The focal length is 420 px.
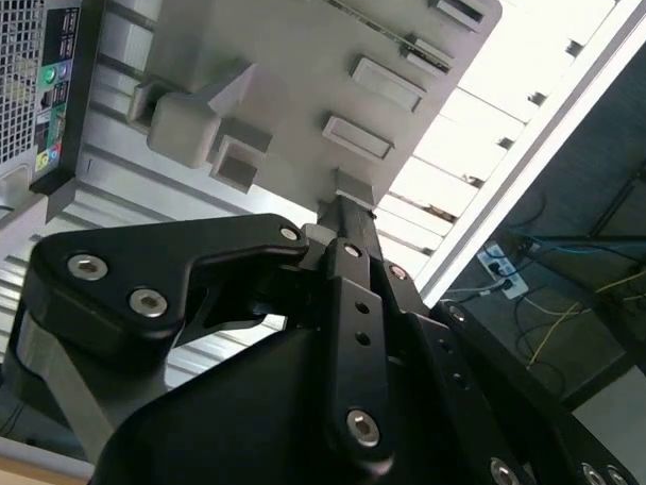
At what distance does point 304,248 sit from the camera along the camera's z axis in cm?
11.6

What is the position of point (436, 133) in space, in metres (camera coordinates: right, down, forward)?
(0.092, -0.089, 0.344)

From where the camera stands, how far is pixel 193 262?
0.293 feet

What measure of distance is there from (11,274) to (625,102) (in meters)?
1.352

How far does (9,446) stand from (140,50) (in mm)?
947

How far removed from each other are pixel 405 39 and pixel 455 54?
3.8 centimetres

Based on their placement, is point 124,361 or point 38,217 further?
point 38,217

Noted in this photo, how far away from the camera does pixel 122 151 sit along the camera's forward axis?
0.361 meters

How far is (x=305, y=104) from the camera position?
32.8 cm

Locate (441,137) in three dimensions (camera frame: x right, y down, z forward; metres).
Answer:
(0.097, -0.086, 0.345)

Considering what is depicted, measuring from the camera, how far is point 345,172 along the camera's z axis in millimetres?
357

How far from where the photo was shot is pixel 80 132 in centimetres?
33.5

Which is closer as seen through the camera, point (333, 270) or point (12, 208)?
point (333, 270)

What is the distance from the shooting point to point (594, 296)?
1.351 metres

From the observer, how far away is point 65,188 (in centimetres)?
34.9

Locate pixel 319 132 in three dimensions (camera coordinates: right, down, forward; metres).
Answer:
(-0.003, -0.088, 0.339)

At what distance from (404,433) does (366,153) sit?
279 mm

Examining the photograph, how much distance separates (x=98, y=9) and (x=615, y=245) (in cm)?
125.2

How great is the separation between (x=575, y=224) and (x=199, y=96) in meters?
1.340

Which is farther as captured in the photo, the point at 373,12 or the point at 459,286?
the point at 459,286

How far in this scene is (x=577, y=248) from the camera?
3.860ft

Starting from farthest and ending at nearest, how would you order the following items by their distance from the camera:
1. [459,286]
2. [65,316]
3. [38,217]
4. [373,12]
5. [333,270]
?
[459,286] → [38,217] → [373,12] → [333,270] → [65,316]

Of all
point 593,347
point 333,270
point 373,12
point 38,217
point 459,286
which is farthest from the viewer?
point 593,347
